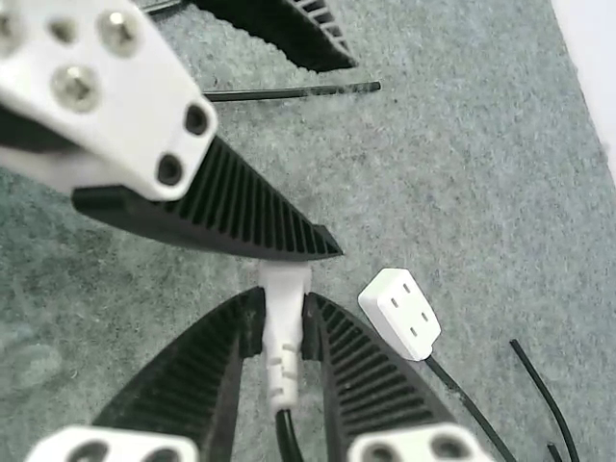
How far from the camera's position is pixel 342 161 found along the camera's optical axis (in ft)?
0.882

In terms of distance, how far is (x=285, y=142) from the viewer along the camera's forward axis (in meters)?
0.252

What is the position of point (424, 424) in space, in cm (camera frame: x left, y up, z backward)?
(-2.0, -3.6, -8.1)

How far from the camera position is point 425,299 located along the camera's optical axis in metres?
0.252

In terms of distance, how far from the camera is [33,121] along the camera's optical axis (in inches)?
2.46

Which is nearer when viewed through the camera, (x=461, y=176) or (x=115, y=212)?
(x=115, y=212)

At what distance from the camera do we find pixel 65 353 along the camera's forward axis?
0.186m

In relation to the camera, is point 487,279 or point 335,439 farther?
point 487,279

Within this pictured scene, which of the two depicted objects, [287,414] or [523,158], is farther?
[523,158]

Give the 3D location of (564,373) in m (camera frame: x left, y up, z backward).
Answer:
(-0.185, -0.107, -0.326)

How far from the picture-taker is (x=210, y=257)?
0.727 ft

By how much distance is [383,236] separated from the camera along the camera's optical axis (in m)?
0.273

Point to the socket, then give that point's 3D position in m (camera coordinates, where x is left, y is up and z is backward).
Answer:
(399, 313), at (-0.046, -0.045, -0.240)

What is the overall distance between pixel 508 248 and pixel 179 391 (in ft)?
0.959

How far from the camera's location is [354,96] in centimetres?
28.2

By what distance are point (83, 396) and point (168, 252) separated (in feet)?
0.233

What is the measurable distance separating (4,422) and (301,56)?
0.594ft

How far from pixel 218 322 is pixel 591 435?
345mm
